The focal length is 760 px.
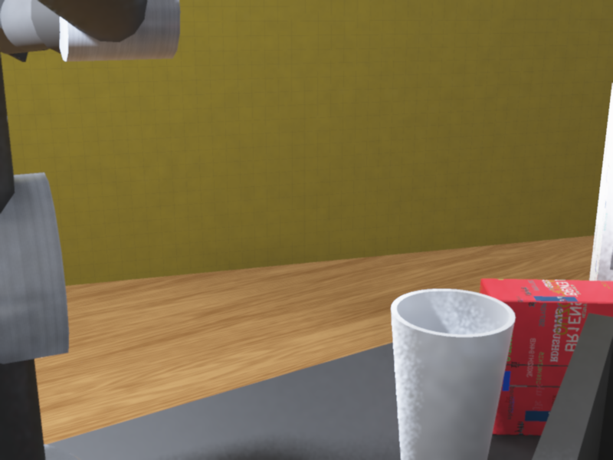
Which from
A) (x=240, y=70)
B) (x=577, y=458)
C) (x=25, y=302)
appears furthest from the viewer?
(x=240, y=70)

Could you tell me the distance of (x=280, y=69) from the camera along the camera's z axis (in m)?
2.884

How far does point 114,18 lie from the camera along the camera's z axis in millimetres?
568

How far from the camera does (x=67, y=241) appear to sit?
284.0cm

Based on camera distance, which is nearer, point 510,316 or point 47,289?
point 47,289

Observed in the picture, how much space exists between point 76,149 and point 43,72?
11.51 inches

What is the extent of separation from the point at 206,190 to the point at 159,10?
2.315 m

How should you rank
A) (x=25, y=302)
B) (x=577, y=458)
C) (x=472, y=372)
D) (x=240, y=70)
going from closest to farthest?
1. (x=577, y=458)
2. (x=25, y=302)
3. (x=472, y=372)
4. (x=240, y=70)

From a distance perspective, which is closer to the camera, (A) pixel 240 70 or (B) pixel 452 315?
(B) pixel 452 315

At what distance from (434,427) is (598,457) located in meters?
0.084

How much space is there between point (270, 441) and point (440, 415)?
0.129 m

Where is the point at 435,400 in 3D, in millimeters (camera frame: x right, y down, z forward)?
(69, 92, 407)

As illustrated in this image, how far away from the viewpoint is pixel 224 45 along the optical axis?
2.802m

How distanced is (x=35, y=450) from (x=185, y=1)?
2.551 m

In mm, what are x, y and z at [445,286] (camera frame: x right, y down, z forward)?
(531, 215, 2890)

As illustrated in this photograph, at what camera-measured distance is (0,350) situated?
0.323m

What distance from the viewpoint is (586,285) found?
1.608 ft

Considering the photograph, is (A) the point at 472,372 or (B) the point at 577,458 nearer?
(B) the point at 577,458

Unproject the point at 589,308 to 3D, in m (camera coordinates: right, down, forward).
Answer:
(0.174, 0.048, 0.465)

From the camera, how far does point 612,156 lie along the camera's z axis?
0.653 m

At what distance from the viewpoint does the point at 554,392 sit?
0.482 metres

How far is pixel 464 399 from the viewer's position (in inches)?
15.89

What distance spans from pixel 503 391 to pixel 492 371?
89 mm
